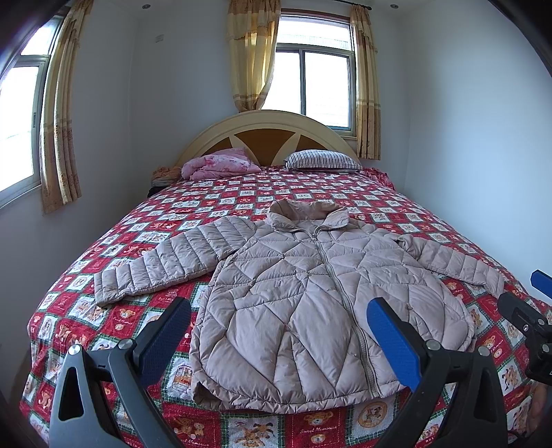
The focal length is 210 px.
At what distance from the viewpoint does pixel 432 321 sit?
10.34 inches

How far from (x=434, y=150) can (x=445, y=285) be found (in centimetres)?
171.0

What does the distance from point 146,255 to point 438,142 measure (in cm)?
216.2

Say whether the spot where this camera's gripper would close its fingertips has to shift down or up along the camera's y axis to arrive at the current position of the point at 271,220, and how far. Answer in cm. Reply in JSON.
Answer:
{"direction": "up", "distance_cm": 7.9}

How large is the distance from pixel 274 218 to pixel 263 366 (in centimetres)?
44.1

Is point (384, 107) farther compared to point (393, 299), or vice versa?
point (384, 107)

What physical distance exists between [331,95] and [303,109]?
0.34 metres

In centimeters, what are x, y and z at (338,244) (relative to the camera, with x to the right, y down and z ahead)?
(16.1, 2.3, 53.7)

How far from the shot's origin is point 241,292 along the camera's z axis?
1.252 ft

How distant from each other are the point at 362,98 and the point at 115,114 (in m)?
2.29

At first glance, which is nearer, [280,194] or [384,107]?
[280,194]

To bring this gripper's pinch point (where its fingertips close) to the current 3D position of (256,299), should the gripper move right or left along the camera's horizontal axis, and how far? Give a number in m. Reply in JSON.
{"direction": "left", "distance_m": 0.036}

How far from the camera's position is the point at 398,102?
1.60 meters

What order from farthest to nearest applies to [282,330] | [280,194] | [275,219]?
[280,194] > [275,219] > [282,330]

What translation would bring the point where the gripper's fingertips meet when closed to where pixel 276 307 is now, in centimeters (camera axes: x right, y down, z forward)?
(0.0, 8.2, 20.3)

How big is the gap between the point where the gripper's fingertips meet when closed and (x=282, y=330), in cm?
18.7

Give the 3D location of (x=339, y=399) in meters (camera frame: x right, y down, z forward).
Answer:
(0.078, 0.203, 0.196)

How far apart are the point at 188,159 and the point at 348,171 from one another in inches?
57.40

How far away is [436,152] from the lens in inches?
55.21

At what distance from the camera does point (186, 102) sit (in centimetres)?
159.5

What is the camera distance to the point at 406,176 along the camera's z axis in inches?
77.63

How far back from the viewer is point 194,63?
1410 mm

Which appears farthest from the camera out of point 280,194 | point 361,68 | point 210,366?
point 361,68

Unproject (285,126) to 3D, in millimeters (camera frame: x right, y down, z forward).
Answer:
(72, -988, 1737)

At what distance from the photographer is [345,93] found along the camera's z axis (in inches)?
67.39

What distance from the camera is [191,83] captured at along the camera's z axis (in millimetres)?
1513

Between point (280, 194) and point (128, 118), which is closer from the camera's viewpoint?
point (280, 194)
